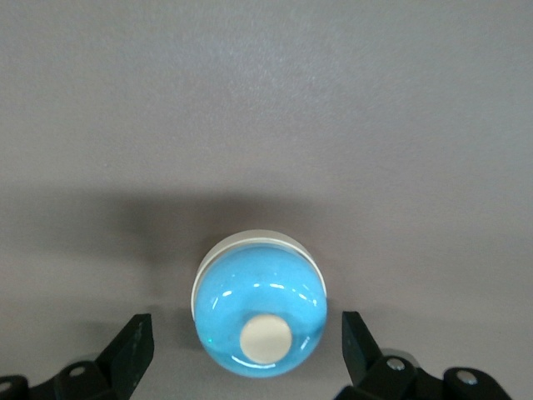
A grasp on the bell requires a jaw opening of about 2.2 inches.
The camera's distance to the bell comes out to 4.7 inches.
